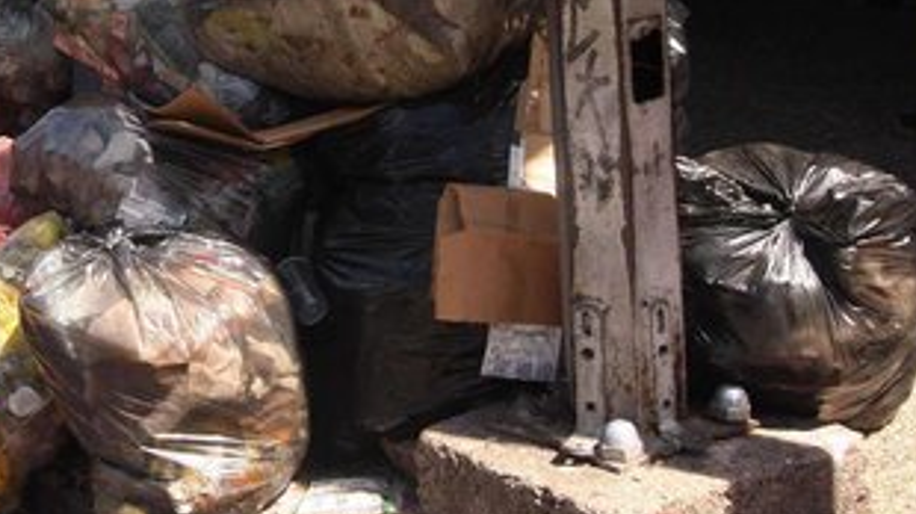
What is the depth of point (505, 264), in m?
3.459
